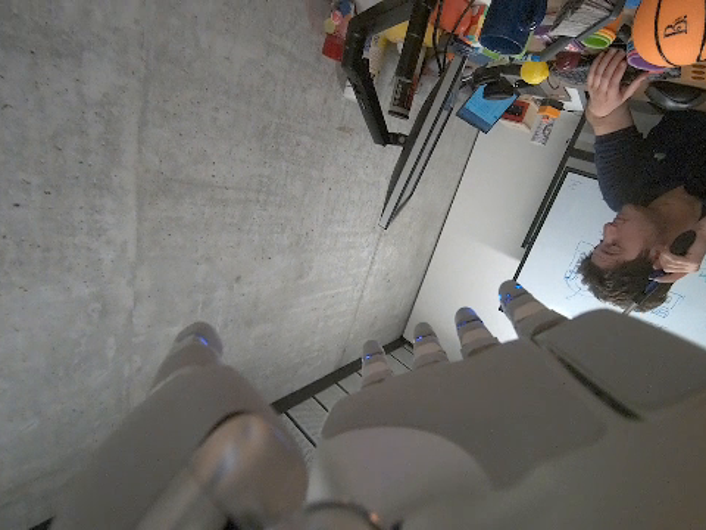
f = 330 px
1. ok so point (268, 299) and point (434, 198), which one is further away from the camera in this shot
point (434, 198)
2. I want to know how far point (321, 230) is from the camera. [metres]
about 1.47 metres
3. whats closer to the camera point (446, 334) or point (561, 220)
point (561, 220)
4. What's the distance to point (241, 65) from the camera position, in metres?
about 0.95 metres
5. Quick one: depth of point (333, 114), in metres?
about 1.27 metres
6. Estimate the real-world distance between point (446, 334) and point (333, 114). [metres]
about 1.74 metres
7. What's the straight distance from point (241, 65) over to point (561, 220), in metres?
about 1.60 metres
